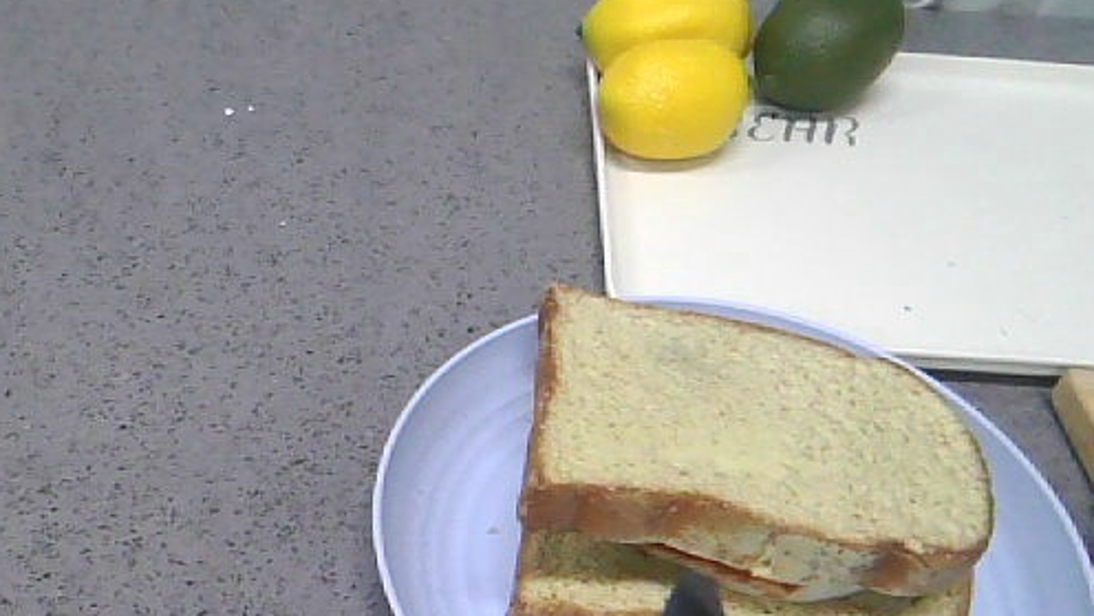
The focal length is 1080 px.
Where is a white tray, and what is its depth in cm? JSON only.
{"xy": [949, 219], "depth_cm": 52.0}
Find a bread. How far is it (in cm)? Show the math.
Location: (801, 471)
Edges: (535, 412), (990, 508)
Span in the image = √((990 − 535)² + (508 − 412)²) = 465 px
Physical span ≈ 13.8 cm
Depth = focal length × physical span / span in the image = 1080 × 13.8 / 465 = 32.1 cm
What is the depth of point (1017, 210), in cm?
52.7
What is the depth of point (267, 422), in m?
0.41
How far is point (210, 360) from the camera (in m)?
0.43
